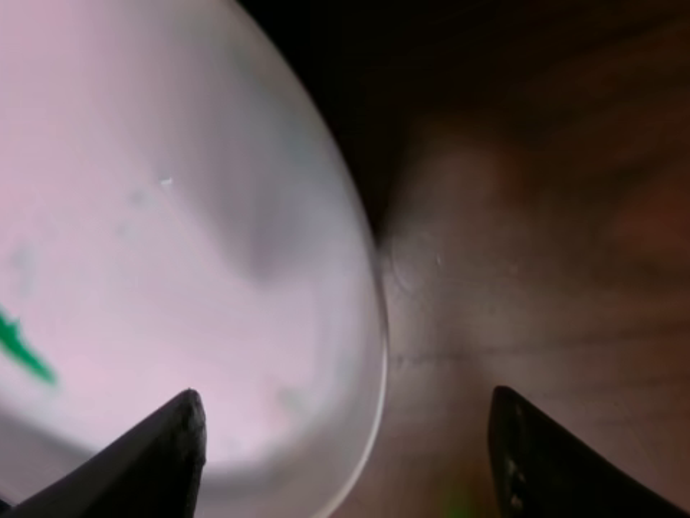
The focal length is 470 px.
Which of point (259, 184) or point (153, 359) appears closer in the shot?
point (259, 184)

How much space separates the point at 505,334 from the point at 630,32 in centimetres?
8.8

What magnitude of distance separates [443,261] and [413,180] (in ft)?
0.087

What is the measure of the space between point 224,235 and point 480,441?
4.64 inches

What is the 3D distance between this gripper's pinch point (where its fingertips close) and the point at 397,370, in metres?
0.067

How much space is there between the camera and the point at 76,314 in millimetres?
152

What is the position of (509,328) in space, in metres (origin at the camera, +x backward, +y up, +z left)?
(-0.147, -0.022, -0.052)

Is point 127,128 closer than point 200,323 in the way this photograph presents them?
Yes

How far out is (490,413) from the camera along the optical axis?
3.71 inches

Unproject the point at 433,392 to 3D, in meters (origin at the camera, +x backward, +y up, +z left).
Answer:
(-0.162, -0.046, -0.031)

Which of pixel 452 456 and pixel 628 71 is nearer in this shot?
pixel 628 71

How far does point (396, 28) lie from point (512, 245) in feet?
0.218

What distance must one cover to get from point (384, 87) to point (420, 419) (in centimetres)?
11.5

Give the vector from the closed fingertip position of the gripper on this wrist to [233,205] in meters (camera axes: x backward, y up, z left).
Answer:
(-0.031, 0.049, 0.028)

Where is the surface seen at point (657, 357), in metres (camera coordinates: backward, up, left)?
(-0.146, -0.031, -0.098)

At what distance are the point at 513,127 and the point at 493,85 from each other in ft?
0.039

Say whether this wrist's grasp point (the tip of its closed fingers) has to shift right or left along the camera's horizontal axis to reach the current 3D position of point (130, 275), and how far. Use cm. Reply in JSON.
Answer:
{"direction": "left", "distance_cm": 6.4}

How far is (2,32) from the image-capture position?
0.377 ft

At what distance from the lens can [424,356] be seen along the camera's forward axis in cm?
15.5

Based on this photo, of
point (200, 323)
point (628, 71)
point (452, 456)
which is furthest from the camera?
point (452, 456)

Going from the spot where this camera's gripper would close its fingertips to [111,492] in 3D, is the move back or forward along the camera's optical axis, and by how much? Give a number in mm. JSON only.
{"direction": "back", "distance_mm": 36}

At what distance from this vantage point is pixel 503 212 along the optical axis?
0.425 feet

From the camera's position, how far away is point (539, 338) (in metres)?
0.148

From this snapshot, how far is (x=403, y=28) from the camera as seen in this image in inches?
4.36

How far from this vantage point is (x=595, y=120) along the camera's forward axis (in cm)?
11.6

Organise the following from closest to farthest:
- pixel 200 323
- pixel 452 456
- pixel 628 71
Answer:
pixel 628 71
pixel 200 323
pixel 452 456

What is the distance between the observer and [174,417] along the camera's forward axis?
0.260ft
